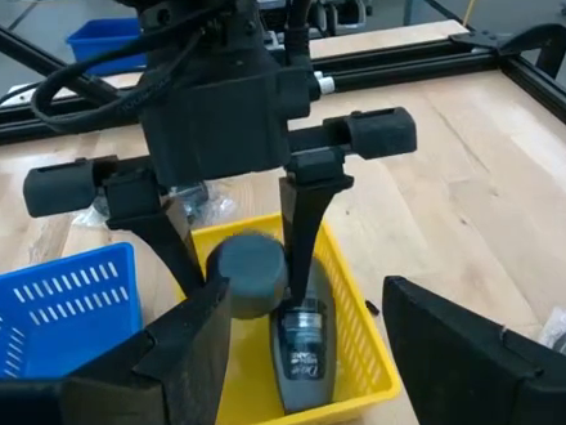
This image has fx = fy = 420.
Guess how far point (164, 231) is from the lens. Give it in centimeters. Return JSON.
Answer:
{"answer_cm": 20}
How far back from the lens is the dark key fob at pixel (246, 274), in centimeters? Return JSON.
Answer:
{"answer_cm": 20}
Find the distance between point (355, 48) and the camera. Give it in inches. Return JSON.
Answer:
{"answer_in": 25}
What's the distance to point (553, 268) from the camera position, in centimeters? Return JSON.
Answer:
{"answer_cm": 33}
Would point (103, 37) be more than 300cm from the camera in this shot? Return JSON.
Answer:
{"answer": false}
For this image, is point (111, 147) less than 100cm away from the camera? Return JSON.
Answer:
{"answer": true}
